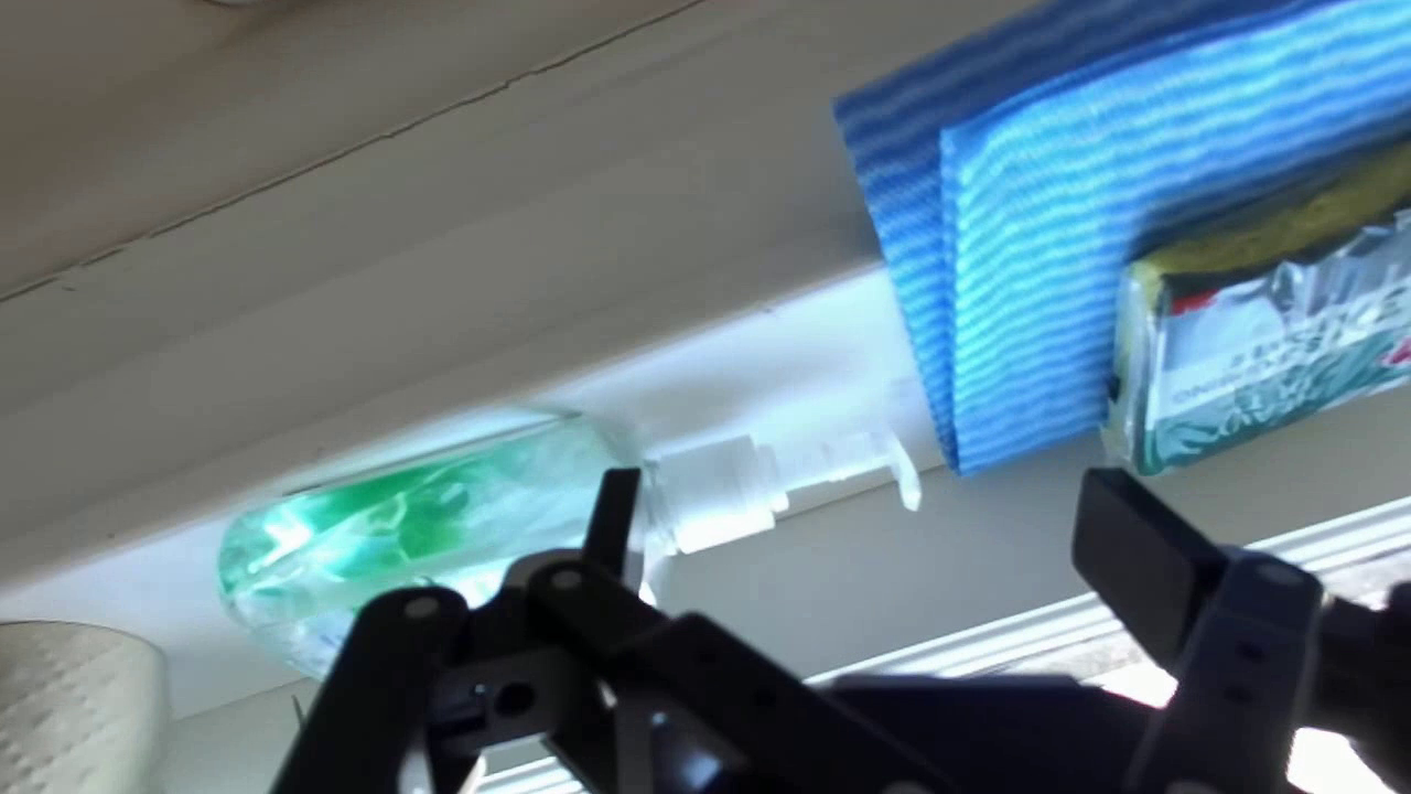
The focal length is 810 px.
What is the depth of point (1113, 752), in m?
0.085
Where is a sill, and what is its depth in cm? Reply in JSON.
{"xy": [810, 341], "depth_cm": 21.0}
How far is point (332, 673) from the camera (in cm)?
9.6
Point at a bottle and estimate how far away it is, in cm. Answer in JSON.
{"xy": [429, 513], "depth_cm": 21.1}
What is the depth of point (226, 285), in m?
0.301
